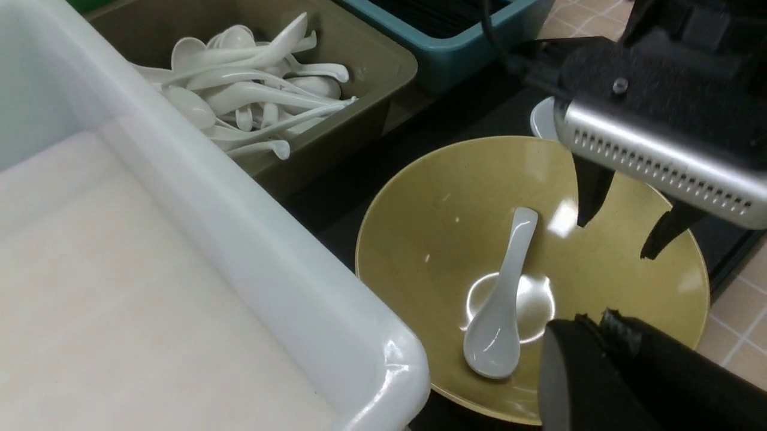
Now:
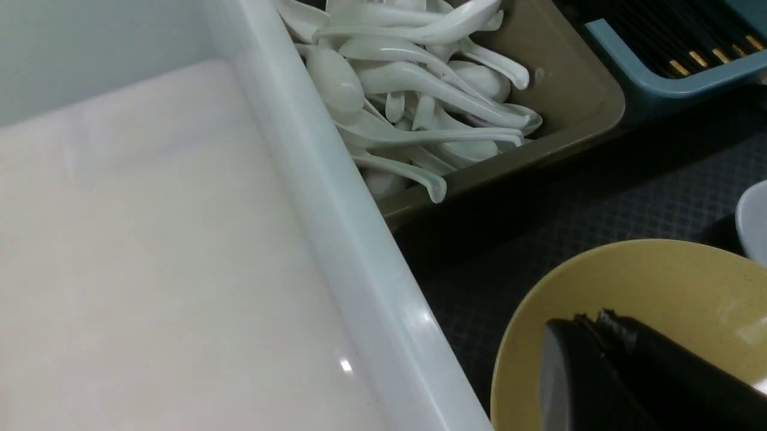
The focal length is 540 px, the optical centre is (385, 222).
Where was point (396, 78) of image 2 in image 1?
[239, 96]
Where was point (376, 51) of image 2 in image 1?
[217, 79]
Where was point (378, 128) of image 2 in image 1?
[232, 134]
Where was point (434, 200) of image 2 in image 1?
[281, 157]
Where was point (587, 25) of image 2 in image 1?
[378, 21]
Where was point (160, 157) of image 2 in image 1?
[42, 220]
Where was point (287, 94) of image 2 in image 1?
[132, 97]
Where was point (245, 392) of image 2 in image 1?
[161, 383]
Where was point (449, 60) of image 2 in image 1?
[284, 77]
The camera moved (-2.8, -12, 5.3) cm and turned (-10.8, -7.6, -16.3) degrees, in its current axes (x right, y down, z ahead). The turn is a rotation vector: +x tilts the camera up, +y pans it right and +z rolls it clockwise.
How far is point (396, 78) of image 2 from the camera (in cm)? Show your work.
Match in image 1: (239, 96)
Lens distortion: small
Corrected for the turn = (239, 96) rotated by (10.8, 7.6, 16.3) degrees = (363, -41)
Disparity in y = -41 - 78 = -119 px
Pixels from centre = -41 - 222 = -263 px
Depth = (focal length * move down - pixels from centre * move ahead) / disparity = (540 * (-12) - (-263) * 5.3) / (-119) = (-6480 - (-1393.9)) / (-119) = -5086.1 / (-119) = 42.7 cm
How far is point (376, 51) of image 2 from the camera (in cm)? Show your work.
Match in image 1: (217, 79)
Lens distortion: small
Corrected for the turn = (217, 79) rotated by (10.8, 7.6, 16.3) degrees = (346, -65)
Disparity in y = -65 - 51 = -116 px
Pixels from centre = -65 - 222 = -287 px
Depth = (focal length * move down - pixels from centre * move ahead) / disparity = (540 * (-12) - (-287) * 5.3) / (-116) = (-6480 - (-1521.1)) / (-116) = -4958.9 / (-116) = 42.7 cm
